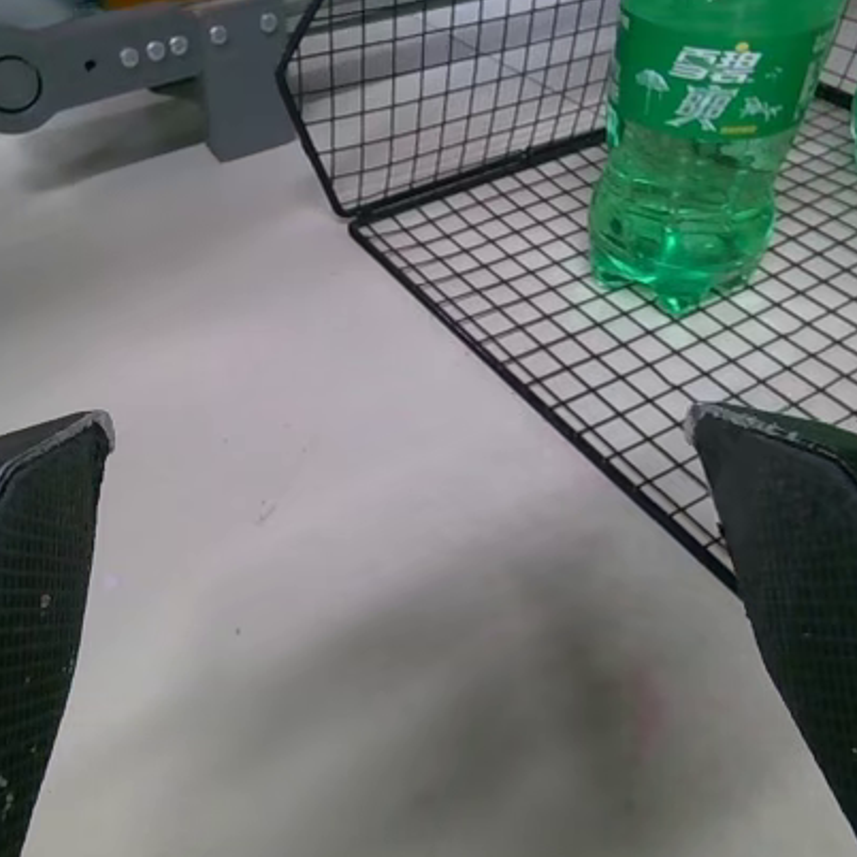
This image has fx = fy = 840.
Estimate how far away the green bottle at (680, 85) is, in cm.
24.2
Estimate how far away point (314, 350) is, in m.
0.284
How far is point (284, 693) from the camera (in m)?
0.190
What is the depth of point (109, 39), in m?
0.335
